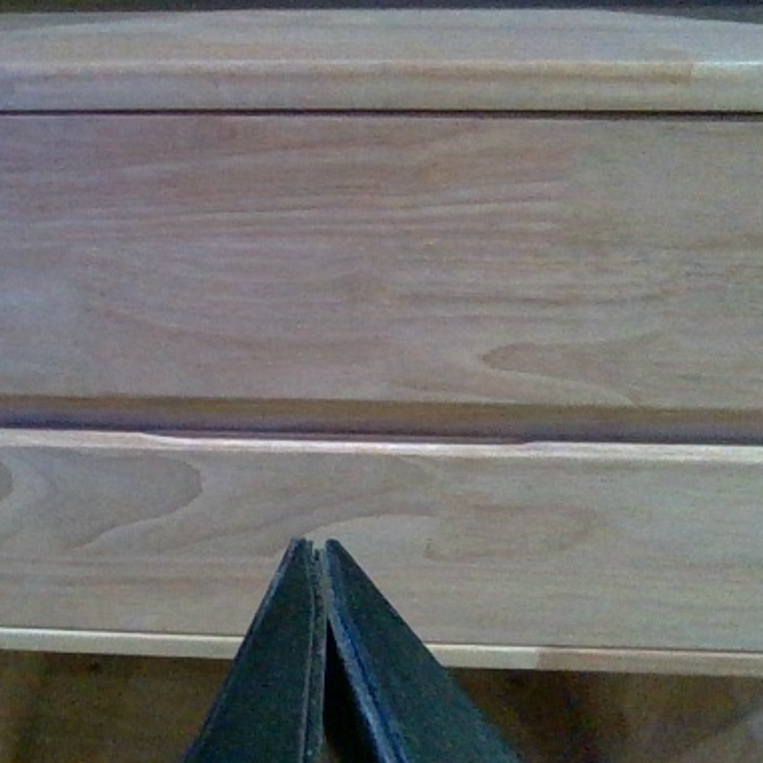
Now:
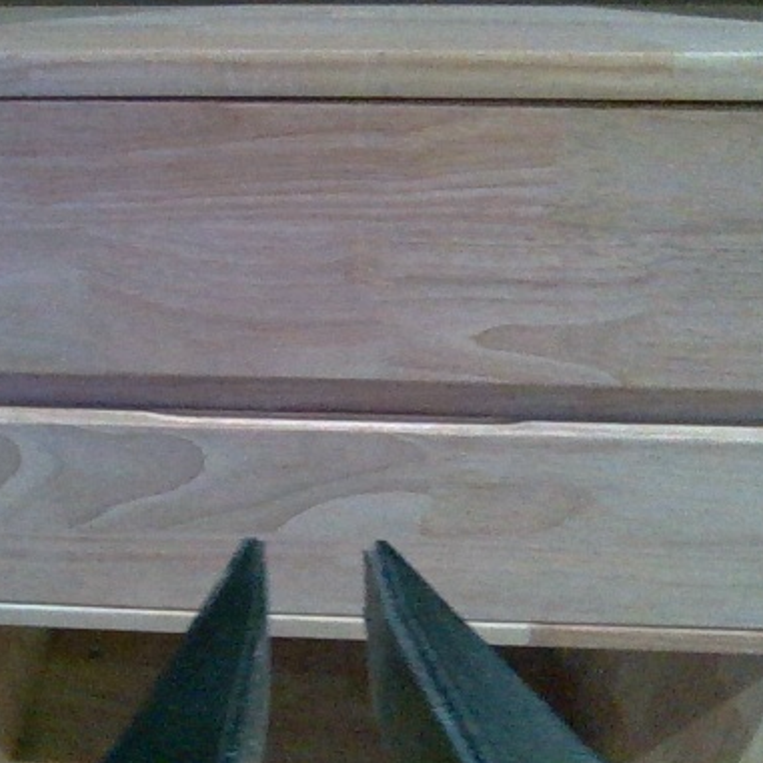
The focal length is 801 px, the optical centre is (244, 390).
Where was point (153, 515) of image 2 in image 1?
[149, 539]
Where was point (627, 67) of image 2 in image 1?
[642, 76]
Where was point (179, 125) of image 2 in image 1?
[172, 139]
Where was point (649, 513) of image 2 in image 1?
[663, 535]
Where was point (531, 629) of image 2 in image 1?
[540, 653]
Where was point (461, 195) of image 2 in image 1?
[468, 210]
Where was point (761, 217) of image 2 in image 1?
out of view
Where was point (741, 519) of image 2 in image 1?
[758, 541]
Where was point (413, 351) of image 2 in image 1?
[418, 371]
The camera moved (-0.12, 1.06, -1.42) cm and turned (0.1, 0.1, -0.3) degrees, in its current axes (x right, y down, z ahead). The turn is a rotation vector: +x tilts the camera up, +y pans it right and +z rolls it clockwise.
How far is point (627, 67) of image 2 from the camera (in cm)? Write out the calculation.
In image 1: (642, 76)
Lens distortion: small
Without the rotation = (642, 76) rotated by (-0.1, -0.1, 0.3) degrees = (642, 80)
Disparity in x = 642 - 627 = 15 px
Pixels from centre = 642 - 244 = 398 px
Depth = (focal length * move right - pixels from centre * move ahead) / disparity = (801 * (-0.12) - 398 * (-1.42)) / 15 = (-96.12 - (-565.16)) / 15 = 469.04 / 15 = 31.3 cm
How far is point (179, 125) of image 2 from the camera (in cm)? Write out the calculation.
In image 1: (172, 139)
Lens distortion: small
Without the rotation = (172, 139) rotated by (-0.1, -0.1, 0.3) degrees = (172, 140)
Disparity in y = 140 - 125 = 15 px
Pixels from centre = 140 - 390 = -250 px
Depth = (focal length * move down - pixels from centre * move ahead) / disparity = (801 * 1.06 - (-250) * (-1.42)) / 15 = (849.06 - 355) / 15 = 494.06 / 15 = 32.9 cm
